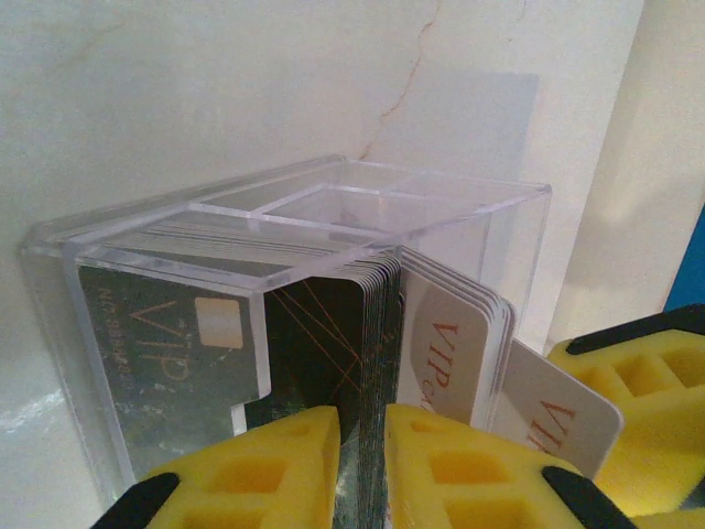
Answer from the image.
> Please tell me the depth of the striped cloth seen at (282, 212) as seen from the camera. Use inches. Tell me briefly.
I can't see the striped cloth here.
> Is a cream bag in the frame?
No.
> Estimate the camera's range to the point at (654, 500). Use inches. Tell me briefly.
About 4.3 inches from the camera.
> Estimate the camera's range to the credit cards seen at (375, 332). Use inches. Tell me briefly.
Estimated at 3.5 inches.
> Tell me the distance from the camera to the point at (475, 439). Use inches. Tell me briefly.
Approximately 2.8 inches.
